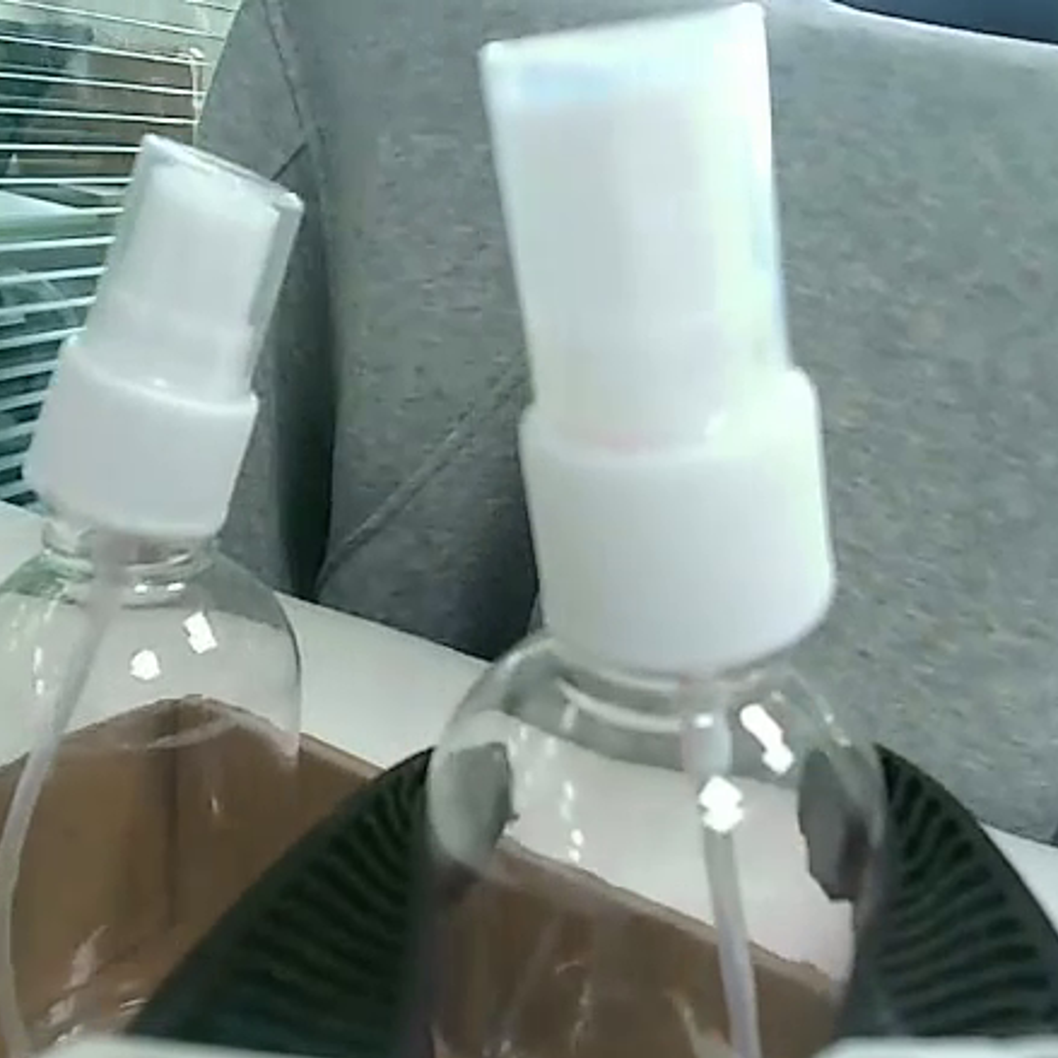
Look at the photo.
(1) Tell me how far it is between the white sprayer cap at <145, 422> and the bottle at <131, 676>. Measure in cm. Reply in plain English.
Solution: The distance from the white sprayer cap at <145, 422> to the bottle at <131, 676> is 3.6 centimetres.
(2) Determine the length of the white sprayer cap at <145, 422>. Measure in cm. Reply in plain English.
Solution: At its longest, the white sprayer cap at <145, 422> measures roughly 4.7 centimetres.
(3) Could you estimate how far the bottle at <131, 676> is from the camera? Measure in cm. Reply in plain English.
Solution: From where the picture was taken, the bottle at <131, 676> is about 14.7 centimetres away.
